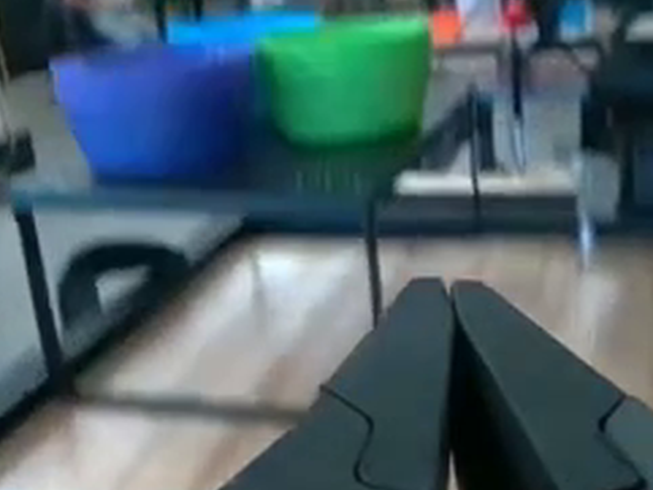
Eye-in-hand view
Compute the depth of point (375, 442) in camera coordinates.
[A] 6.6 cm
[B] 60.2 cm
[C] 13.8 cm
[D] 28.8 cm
A
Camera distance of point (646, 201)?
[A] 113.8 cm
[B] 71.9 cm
B
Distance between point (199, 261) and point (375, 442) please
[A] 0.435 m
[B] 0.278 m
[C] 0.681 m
C
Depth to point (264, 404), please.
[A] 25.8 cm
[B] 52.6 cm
B
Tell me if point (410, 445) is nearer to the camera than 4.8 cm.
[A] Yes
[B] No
B
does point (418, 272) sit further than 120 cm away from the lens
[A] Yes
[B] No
B
